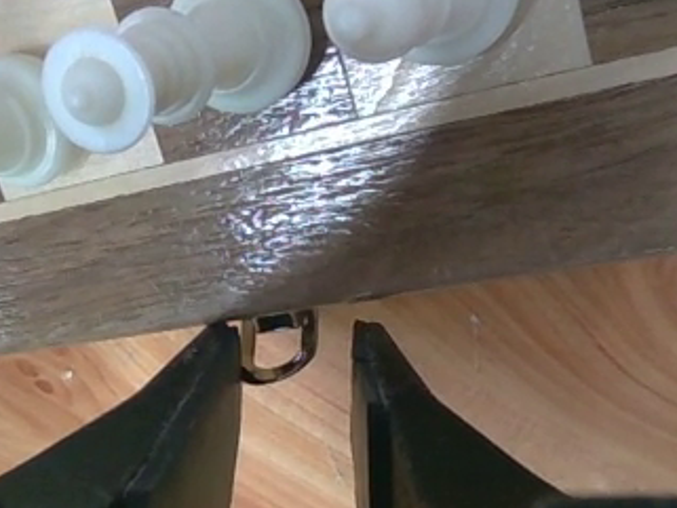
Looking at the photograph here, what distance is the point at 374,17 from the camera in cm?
8.1

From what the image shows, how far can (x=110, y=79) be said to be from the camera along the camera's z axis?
85 millimetres

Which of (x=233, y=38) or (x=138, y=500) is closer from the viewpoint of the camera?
(x=138, y=500)

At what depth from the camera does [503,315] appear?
15.0 centimetres

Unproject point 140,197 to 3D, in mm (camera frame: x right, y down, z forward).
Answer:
(-30, -9, 135)

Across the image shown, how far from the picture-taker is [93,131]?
88 mm

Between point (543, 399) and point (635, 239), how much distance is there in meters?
0.047

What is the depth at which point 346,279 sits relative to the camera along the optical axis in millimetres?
129

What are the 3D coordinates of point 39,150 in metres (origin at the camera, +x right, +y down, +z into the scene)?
(-0.042, -0.015, 0.127)

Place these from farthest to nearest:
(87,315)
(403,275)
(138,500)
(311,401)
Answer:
(311,401) → (87,315) → (403,275) → (138,500)

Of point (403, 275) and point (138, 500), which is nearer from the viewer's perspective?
point (138, 500)

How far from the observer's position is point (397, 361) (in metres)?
0.123

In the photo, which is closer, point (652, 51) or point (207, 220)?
point (652, 51)

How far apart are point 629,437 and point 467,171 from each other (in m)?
0.060

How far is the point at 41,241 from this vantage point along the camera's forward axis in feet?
0.473

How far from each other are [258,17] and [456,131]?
29 mm

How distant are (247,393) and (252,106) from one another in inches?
2.80

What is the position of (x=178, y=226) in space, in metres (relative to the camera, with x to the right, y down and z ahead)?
(-0.024, -0.004, 0.135)

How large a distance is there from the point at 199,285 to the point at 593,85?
0.064 m

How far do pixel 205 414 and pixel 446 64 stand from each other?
0.051 meters

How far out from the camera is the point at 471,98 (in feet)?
0.374

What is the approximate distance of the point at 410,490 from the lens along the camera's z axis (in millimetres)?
81

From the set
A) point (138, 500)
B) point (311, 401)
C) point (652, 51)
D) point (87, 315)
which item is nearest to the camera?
point (138, 500)
